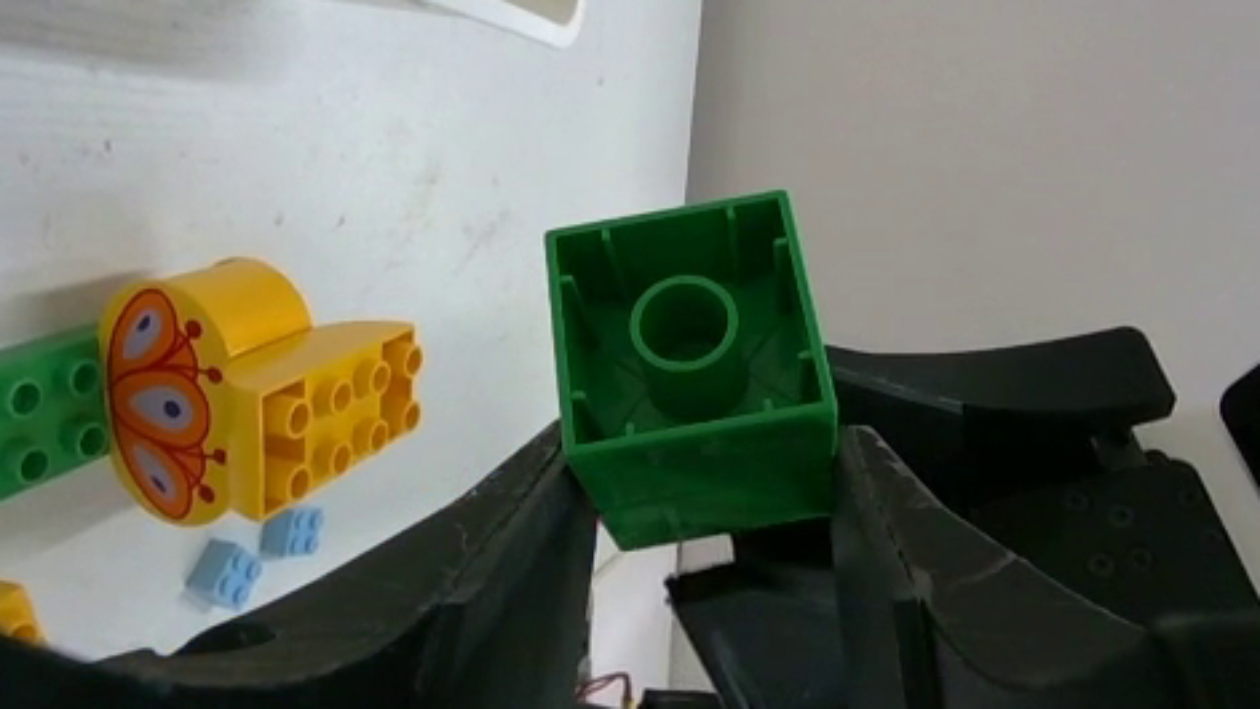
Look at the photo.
Question: For grasp planning purposes, which is wider in reality, the small green square plastic brick @ x=696, y=397 or the yellow-orange lego @ x=244, y=408?
Answer: yellow-orange lego

Question: The yellow-orange lego @ x=244, y=408: which way does the small green square plastic brick @ x=696, y=397 have to move to get there, right or left?
Answer: left

Question: To reach the yellow-orange lego @ x=244, y=408, which is stationary, would the small green square plastic brick @ x=696, y=397 move closer to the camera or farther from the camera?
Answer: farther

